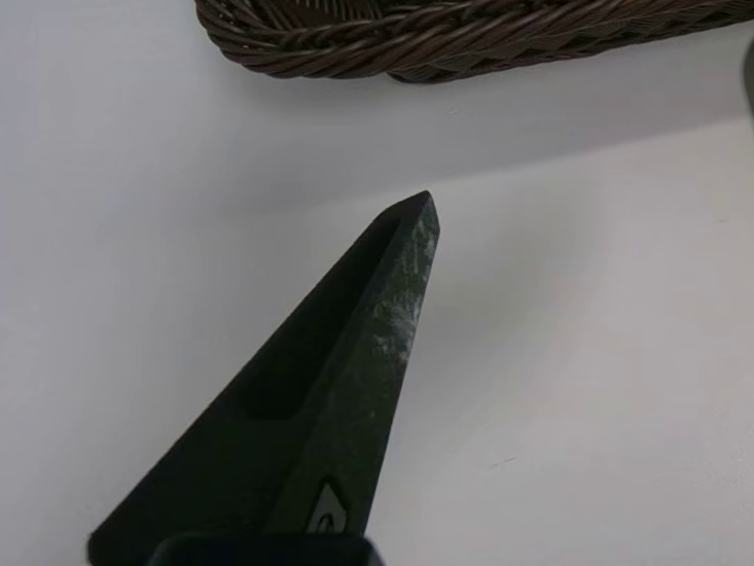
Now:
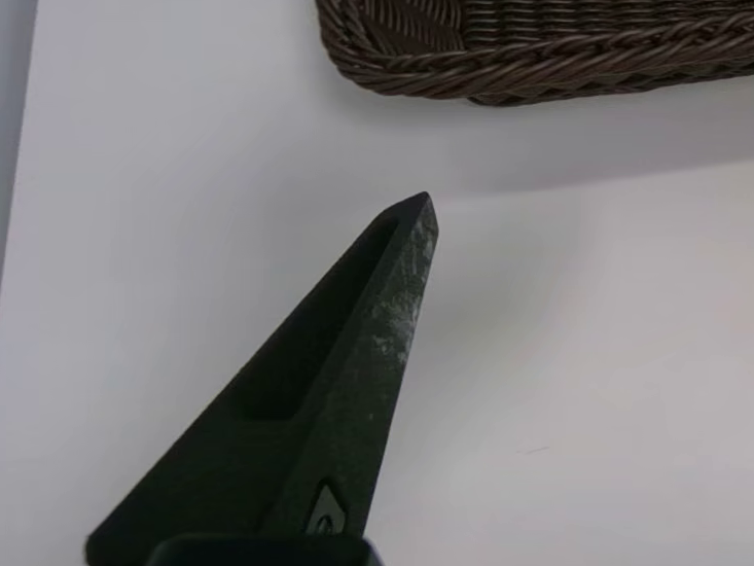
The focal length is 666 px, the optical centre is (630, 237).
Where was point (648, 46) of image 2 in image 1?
[585, 1]
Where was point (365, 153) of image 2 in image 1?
[282, 147]
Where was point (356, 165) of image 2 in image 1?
[273, 160]
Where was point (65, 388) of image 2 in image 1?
out of view
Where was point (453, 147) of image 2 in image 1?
[381, 133]
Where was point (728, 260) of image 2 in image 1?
[696, 237]
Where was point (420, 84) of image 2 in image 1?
[320, 63]
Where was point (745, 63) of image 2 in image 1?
[700, 16]
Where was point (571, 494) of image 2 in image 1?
[542, 508]
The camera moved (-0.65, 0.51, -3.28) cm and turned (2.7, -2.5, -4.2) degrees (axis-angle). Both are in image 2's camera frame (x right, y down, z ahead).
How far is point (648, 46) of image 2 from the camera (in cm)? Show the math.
Same point in image 1: (585, 1)
Lens distortion: small
Without the rotation = (585, 1) rotated by (-2.7, 2.5, 4.2) degrees = (631, 35)
Shift in x = 631 − 648 = -17 px
Pixels from centre = 631 − 630 = 1 px
Depth = (focal length × move right − pixels from centre × move ahead) / shift = (666 × (-0.65) − 1 × (-3.28)) / (-17) = (-432.9 − (-3.28)) / (-17) = -429.62 / (-17) = 25.3 cm
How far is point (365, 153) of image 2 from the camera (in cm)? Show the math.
Same point in image 1: (282, 147)
Lens distortion: small
Without the rotation = (282, 147) rotated by (-2.7, 2.5, 4.2) degrees = (326, 157)
Shift in x = 326 − 365 = -39 px
Pixels from centre = 326 − 630 = -304 px
Depth = (focal length × move right − pixels from centre × move ahead) / shift = (666 × (-0.65) − (-304) × (-3.28)) / (-39) = (-432.9 − 997.12) / (-39) = -1430.02 / (-39) = 36.7 cm
